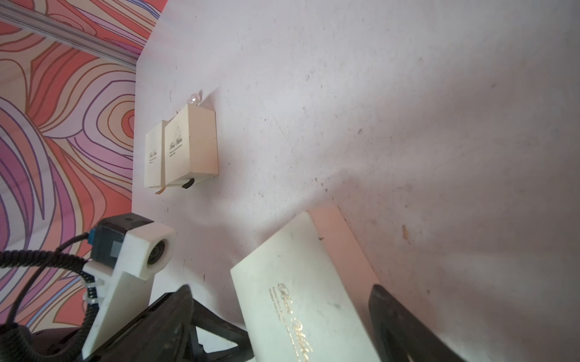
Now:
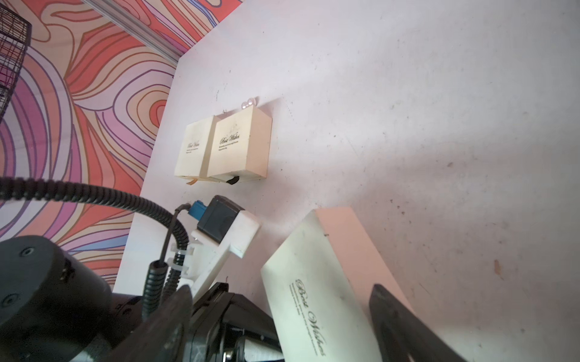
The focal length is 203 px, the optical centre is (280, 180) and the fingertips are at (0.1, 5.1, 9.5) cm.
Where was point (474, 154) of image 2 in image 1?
[379, 116]
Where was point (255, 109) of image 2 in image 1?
[191, 108]
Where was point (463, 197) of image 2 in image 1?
[373, 164]
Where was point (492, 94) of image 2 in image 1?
[390, 43]
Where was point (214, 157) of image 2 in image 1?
[167, 164]
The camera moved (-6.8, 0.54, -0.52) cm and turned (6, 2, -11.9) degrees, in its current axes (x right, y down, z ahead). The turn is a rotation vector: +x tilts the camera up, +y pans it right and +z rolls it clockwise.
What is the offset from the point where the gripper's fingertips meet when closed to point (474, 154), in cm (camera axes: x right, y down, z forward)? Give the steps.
In image 1: (379, 116)
Lens distortion: small
With the camera's turn undone = (379, 116) rotated by (-6, -2, 11.9) degrees = (377, 159)
Disparity in x = 377 - 474 = -97 px
Pixels from centre = 377 - 280 = 97 px
Depth = (focal length · move right - pixels from centre · move ahead) / disparity = (203 · (-6.8) - 97 · (-0.52)) / (-97) = (-1380.4 - (-50.44)) / (-97) = -1329.96 / (-97) = 13.7 cm
Right of the camera ≈ 13.1 cm
Down from the camera ≈ -1.6 cm
From the fingertips = (right, down, depth) - fingertips = (13.1, -1.6, 13.7) - (0.1, 5.1, 9.5) = (13.0, -6.7, 4.2) cm
Between the fingers? no
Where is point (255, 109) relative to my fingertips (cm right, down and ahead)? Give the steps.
In image 1: (191, 108)
Lens distortion: small
With the camera's turn undone = (191, 108) rotated by (-6, -2, 11.9) degrees = (200, 113)
Disparity in x = 200 - 255 = -55 px
Pixels from centre = 200 - 280 = -80 px
Depth = (focal length · move right - pixels from centre · move ahead) / disparity = (203 · (-6.8) - (-80) · (-0.52)) / (-55) = (-1380.4 - 41.6) / (-55) = -1422 / (-55) = 25.9 cm
Right of the camera ≈ -3.2 cm
Down from the camera ≈ -8.4 cm
From the fingertips = (right, down, depth) - fingertips = (-3.2, -8.4, 25.9) - (0.1, 5.1, 9.5) = (-3.3, -13.5, 16.4) cm
Between the fingers? no
